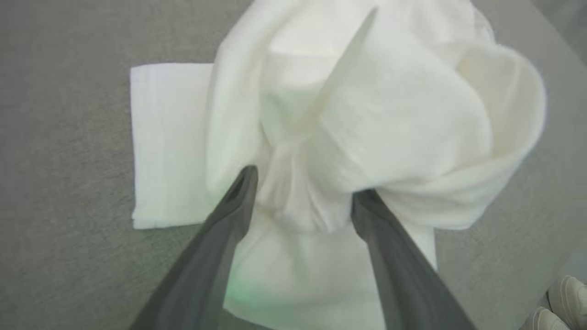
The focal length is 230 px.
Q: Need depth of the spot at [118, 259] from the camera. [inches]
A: About 4.2 in.
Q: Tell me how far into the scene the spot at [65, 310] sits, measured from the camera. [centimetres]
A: About 9.5 cm.
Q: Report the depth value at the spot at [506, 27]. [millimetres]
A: About 312 mm.
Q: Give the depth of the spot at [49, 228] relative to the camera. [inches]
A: About 4.1 in.
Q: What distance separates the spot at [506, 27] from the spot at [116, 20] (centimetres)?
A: About 47.7 cm.
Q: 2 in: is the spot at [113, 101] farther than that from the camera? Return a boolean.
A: True
